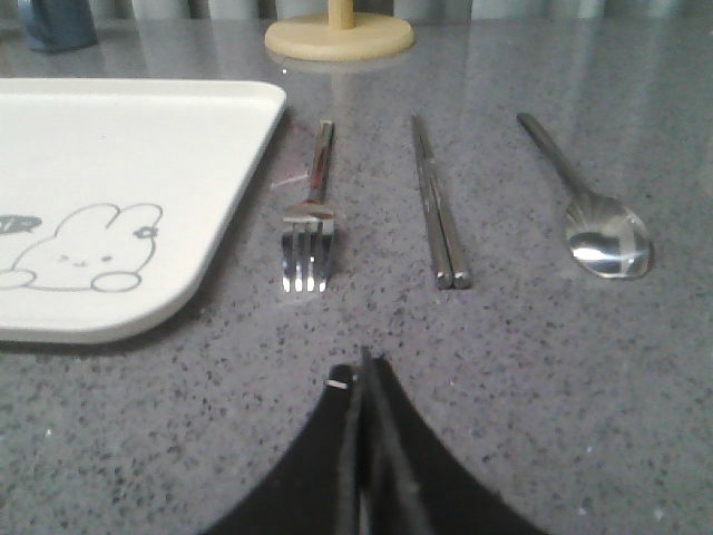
Prompt: Hey, is the tray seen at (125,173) within 20 in of your fingertips right now? (yes/no)
Response: Yes.

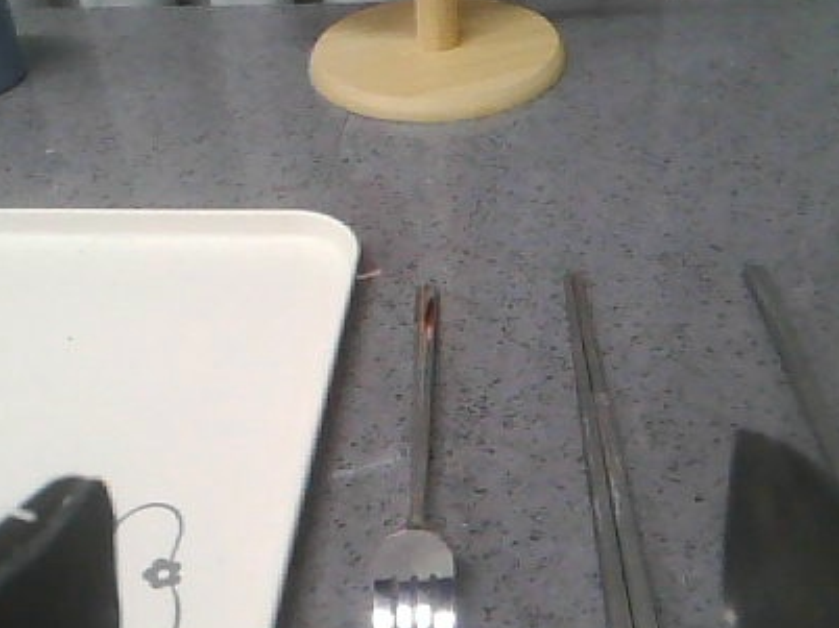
Prompt: Hey, is the tray seen at (147,349) within 6 in of your fingertips right now? (yes/no)
Response: No.

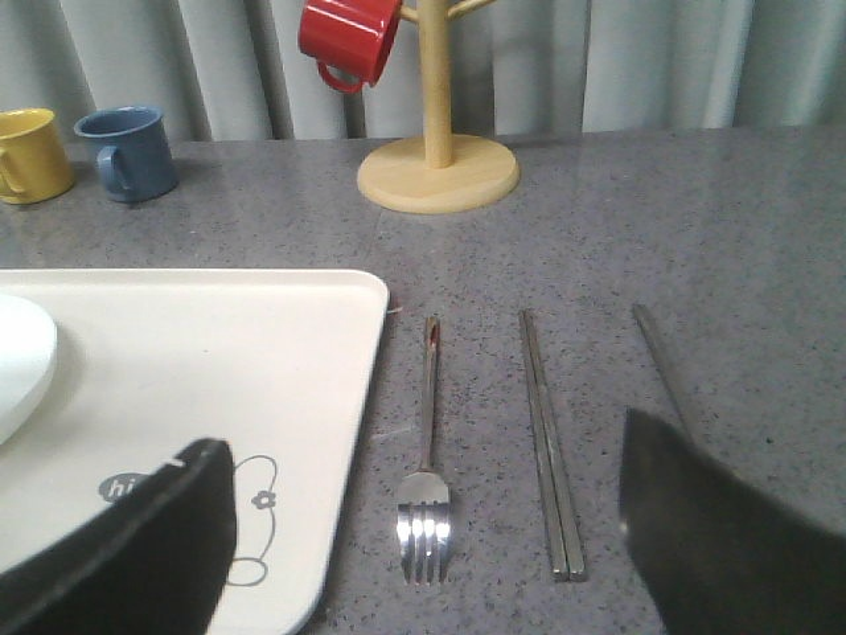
Prompt: Hey, is the tray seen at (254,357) within 22 in of your fingertips right now? (yes/no)
Response: Yes.

